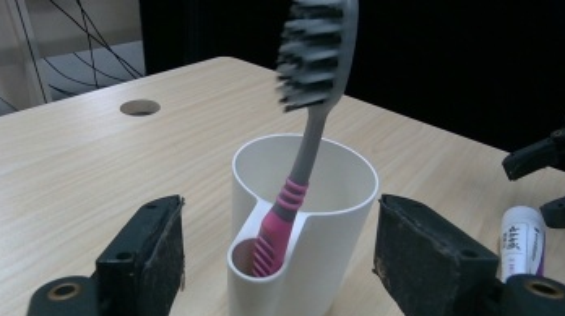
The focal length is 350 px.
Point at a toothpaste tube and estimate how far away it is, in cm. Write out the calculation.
Location: (521, 239)
Edge pixels: (500, 243), (543, 243)
Size in pixels = 543 - 500 = 43 px
Physical size ≈ 3.1 cm
Distance from the camera = focal length * physical size / size in pixels = 350 * 3.1 / 43 = 25.2 cm
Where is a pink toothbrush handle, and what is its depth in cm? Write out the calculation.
Location: (275, 226)
Edge pixels: (261, 224), (289, 233)
Size in pixels = sqrt((289 - 261)^2 + (233 - 224)^2) = 29 px
Physical size ≈ 1.0 cm
Distance from the camera = focal length * physical size / size in pixels = 350 * 1.0 / 29 = 12.1 cm
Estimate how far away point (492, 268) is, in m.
0.069
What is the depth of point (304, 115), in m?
0.465
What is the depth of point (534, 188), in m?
0.371
